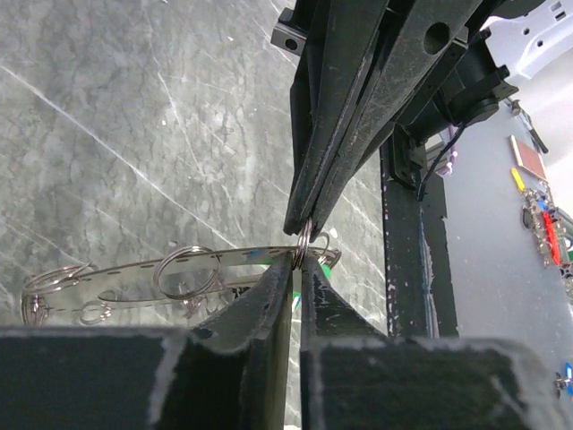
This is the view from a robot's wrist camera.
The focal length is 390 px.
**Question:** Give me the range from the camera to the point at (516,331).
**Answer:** I'd estimate 20.6 in.

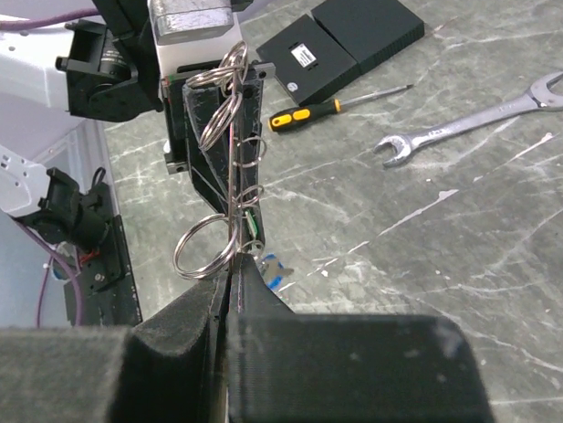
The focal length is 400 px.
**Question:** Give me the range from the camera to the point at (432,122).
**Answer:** I'd estimate 20.0 in.

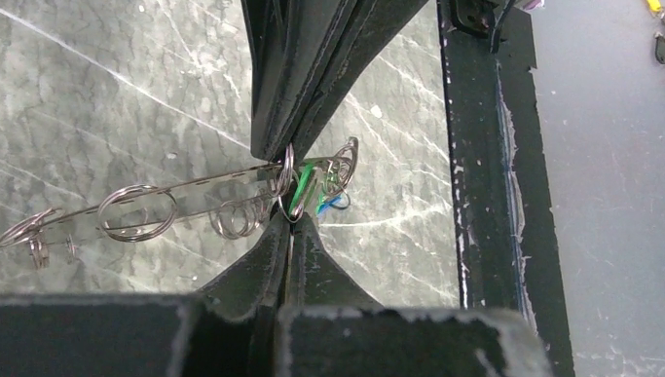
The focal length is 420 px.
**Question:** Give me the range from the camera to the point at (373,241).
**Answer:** I'd estimate 12.2 in.

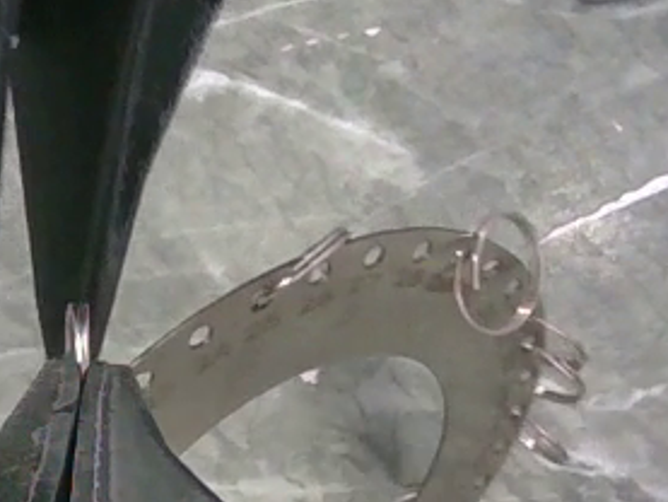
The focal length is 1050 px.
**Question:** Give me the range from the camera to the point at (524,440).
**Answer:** I'd estimate 11.3 in.

